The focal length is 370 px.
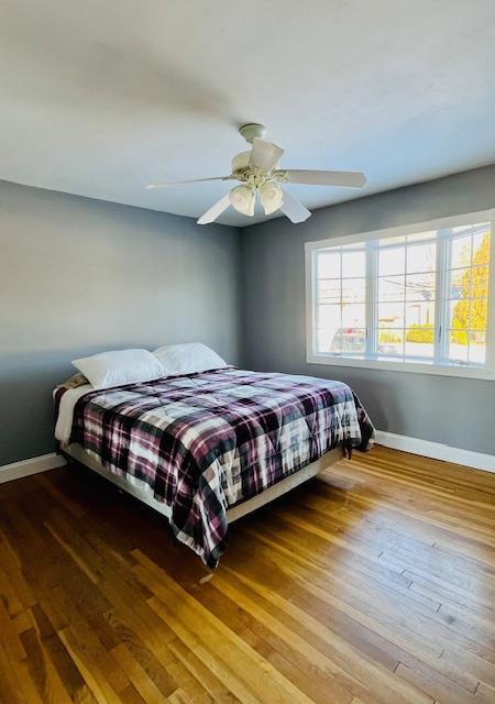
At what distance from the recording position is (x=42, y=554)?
2.13m

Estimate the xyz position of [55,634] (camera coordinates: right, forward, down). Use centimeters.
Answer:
(-82, 160, 121)

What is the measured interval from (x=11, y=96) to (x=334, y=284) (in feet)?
10.0

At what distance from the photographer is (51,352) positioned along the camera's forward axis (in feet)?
10.8

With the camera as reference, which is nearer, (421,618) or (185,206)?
(421,618)

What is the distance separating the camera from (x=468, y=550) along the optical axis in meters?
2.06

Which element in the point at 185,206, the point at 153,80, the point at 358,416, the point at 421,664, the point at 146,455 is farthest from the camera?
the point at 185,206

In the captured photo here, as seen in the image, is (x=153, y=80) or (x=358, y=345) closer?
(x=153, y=80)

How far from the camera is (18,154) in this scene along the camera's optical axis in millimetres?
2498

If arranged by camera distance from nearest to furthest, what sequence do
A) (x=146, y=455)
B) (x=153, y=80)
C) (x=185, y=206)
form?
(x=153, y=80)
(x=146, y=455)
(x=185, y=206)

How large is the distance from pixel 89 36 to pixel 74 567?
249 cm

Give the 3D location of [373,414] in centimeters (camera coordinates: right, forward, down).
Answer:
(126, 373, 62)

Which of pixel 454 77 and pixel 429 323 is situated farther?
pixel 429 323

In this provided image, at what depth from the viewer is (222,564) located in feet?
6.67

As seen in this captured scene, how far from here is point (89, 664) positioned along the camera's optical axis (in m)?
1.45

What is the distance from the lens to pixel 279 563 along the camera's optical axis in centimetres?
202

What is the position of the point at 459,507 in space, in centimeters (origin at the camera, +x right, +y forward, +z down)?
(142, 249, 104)

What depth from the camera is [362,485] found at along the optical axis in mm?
2867

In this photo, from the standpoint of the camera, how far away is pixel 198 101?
192 cm

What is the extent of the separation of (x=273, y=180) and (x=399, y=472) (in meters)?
2.45

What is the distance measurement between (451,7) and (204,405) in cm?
218

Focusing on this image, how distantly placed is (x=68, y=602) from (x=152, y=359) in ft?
6.56

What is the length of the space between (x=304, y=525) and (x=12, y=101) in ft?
9.41
